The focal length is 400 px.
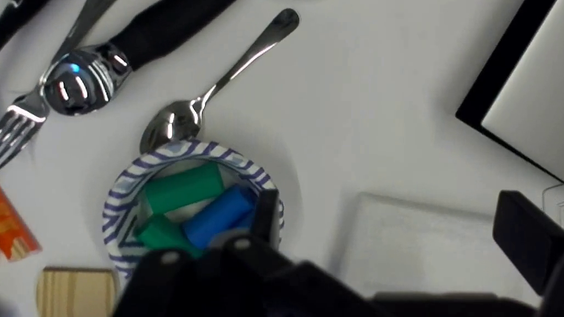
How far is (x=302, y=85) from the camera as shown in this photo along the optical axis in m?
0.378

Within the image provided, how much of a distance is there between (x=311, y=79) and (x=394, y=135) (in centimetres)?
10.6

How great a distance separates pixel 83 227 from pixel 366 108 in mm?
287

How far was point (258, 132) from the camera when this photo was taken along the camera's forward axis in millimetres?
383

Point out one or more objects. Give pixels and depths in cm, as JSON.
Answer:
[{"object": "black-handled scoop", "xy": [175, 21], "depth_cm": 32.6}, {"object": "silver spoon", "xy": [231, 73], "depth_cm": 36.3}, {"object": "patterned bowl", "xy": [120, 196], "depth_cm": 33.4}, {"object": "fork", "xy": [13, 131], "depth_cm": 33.7}]

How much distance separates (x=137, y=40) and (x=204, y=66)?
0.192ft

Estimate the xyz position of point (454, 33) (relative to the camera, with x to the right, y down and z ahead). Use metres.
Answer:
(0.170, -0.123, 0.387)

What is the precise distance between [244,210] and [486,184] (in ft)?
0.910

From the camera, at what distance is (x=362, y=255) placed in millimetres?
414

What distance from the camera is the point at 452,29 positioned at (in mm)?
385

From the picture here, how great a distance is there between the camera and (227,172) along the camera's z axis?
0.369m

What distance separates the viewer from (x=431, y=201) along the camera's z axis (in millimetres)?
434

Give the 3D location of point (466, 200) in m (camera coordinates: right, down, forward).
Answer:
(0.208, 0.048, 0.442)

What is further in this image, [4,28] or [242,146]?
[242,146]

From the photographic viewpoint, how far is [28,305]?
39.1 centimetres

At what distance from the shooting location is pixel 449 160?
1.395 feet

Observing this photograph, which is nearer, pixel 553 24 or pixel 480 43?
pixel 553 24

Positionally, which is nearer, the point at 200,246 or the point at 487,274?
the point at 200,246
